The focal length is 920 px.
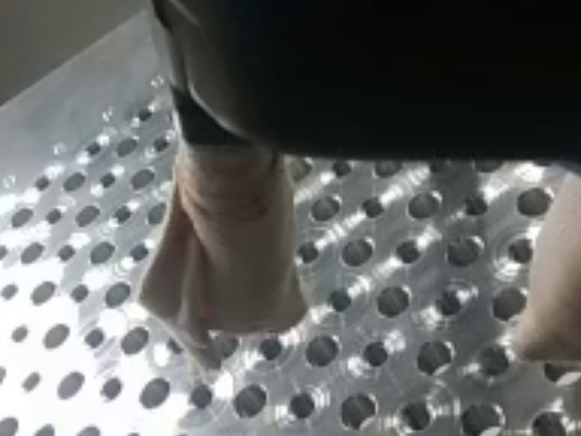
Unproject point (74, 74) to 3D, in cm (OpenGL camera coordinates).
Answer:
(-7.8, 5.2, -34.6)

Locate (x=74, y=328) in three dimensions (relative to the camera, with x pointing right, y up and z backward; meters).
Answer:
(-0.058, -0.030, -0.254)

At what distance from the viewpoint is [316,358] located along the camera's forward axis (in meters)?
0.209

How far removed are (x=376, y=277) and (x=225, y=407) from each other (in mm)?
46

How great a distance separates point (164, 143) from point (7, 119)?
82mm

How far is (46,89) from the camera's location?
347 mm

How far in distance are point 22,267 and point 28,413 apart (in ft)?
0.185

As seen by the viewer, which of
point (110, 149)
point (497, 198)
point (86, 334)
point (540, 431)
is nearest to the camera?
point (540, 431)

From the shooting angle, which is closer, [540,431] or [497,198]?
[540,431]

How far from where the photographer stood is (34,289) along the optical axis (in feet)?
0.896

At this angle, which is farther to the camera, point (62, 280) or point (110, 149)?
point (110, 149)

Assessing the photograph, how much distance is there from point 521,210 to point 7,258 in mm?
161

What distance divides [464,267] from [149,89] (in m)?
0.150

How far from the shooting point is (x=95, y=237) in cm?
27.6

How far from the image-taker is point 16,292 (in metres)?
0.275

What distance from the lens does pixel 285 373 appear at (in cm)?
21.0

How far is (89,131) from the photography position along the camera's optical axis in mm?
315

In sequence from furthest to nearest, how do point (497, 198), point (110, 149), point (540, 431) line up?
1. point (110, 149)
2. point (497, 198)
3. point (540, 431)

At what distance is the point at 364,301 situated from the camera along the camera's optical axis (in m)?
0.212

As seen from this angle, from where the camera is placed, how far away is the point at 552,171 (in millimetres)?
210

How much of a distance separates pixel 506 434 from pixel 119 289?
0.122 meters

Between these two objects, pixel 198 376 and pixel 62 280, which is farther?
pixel 62 280

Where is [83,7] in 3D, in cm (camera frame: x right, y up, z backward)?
(-42.9, 43.8, -198.3)
